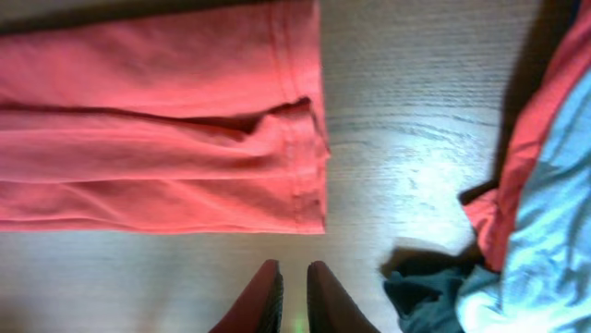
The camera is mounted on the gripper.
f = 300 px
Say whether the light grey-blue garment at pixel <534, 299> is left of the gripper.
no
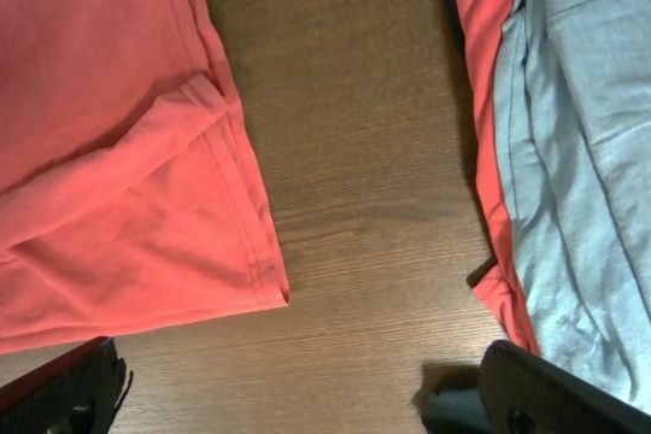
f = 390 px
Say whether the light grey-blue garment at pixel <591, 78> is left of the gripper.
no
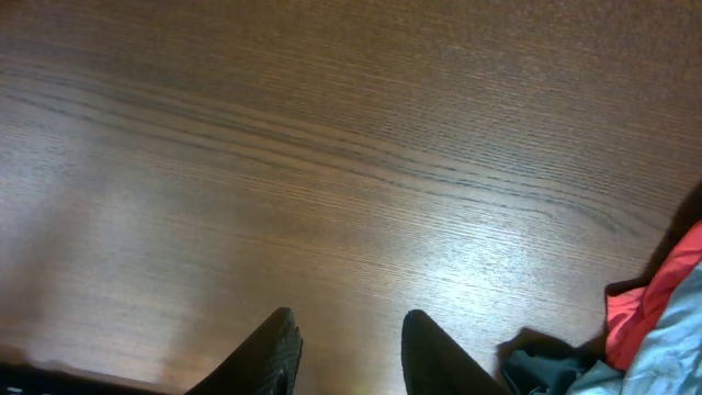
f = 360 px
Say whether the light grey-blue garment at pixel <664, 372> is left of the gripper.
no
